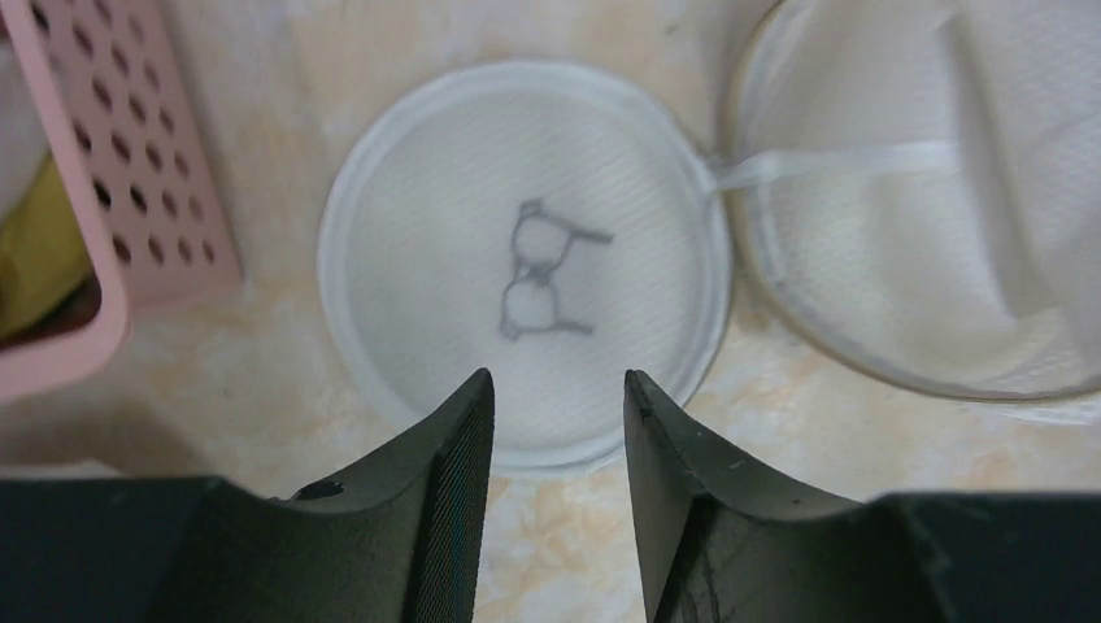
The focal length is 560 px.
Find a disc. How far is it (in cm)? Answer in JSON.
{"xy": [527, 156], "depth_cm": 21.9}
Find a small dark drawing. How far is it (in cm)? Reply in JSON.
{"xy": [538, 266], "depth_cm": 22.4}
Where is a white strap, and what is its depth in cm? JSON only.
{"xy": [831, 164], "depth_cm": 20.9}
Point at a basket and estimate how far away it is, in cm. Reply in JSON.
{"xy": [143, 169], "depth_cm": 16.4}
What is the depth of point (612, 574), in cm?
24.0
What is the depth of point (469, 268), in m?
0.22
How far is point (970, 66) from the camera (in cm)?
19.7
